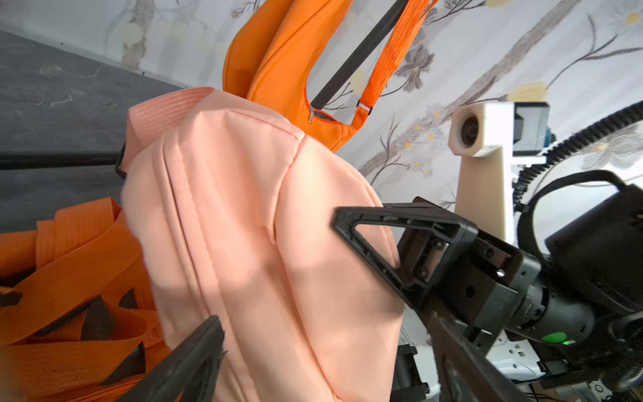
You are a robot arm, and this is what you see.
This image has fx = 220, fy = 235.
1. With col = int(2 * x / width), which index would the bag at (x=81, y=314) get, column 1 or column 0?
column 0
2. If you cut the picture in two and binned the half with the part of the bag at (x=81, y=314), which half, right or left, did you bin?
left
